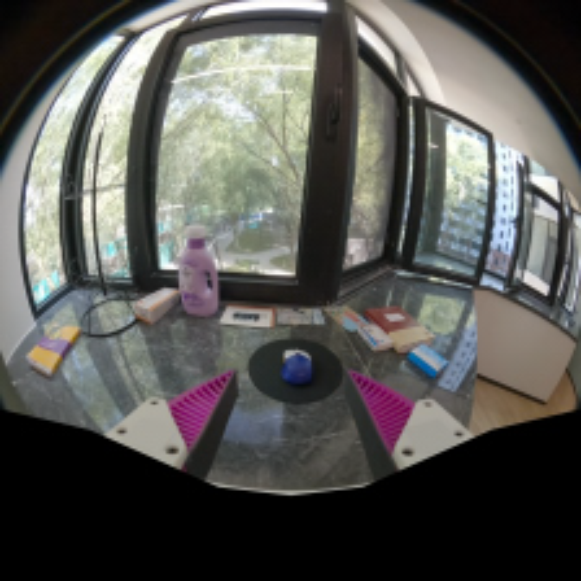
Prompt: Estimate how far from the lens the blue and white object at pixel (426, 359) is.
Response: 49.6 cm

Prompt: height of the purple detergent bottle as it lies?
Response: 25.7 cm

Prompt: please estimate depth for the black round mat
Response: 50.3 cm

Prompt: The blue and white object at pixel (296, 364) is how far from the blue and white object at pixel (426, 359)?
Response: 34.8 cm

